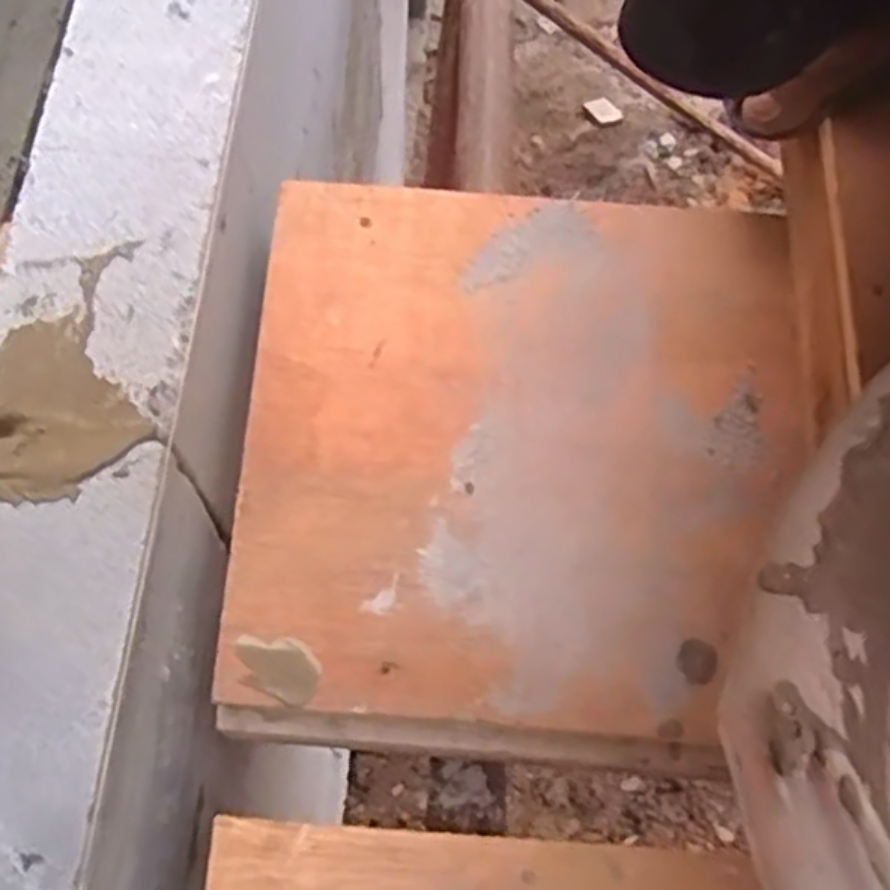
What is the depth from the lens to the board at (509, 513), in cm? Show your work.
Edge pixels: (243, 451), (807, 451)
Actual size parallel to the image plane ≈ 30.1 cm
Size in pixels = 807 - 243 = 564 px
Focal length ≈ 920 px
Depth = focal length · actual size / size in pixels = 920 · 30.1 / 564 = 49.1 cm
